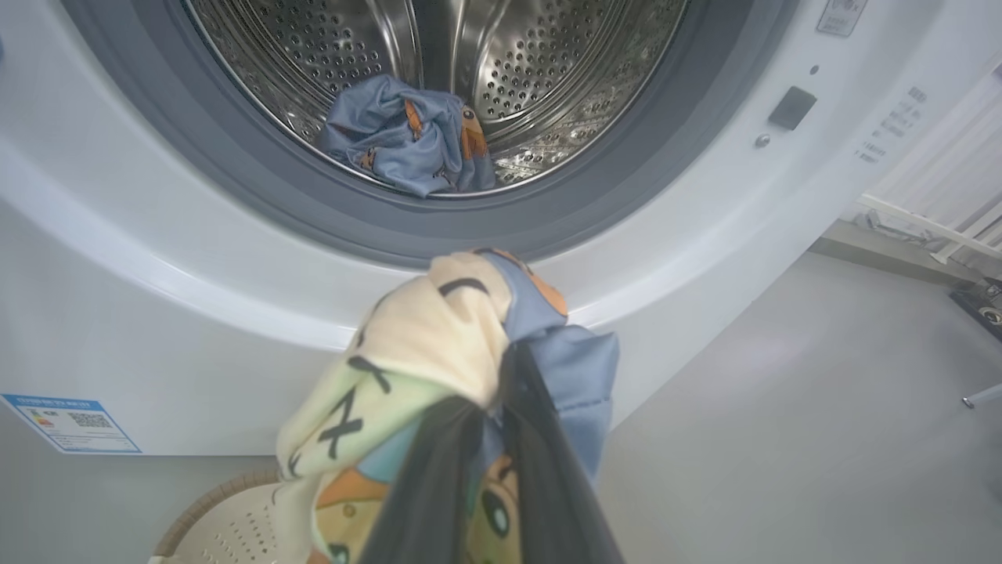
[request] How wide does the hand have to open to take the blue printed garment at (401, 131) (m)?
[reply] 0.078 meters
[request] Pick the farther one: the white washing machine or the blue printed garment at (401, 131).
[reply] the blue printed garment
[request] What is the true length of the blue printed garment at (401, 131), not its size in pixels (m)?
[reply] 0.139 meters
